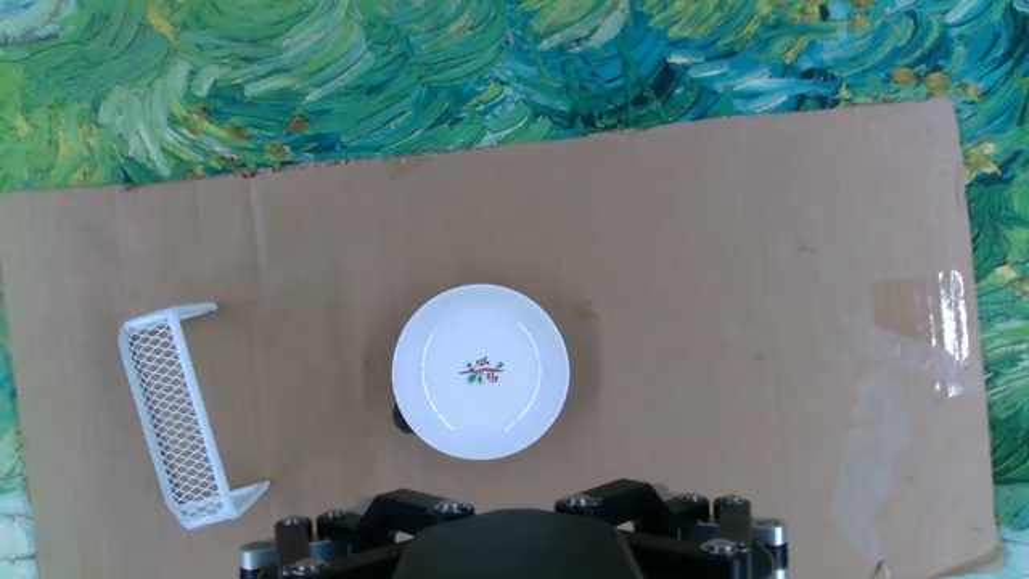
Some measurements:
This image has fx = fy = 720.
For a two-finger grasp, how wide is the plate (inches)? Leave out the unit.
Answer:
4.0
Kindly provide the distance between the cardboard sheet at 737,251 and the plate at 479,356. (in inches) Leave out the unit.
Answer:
6.7
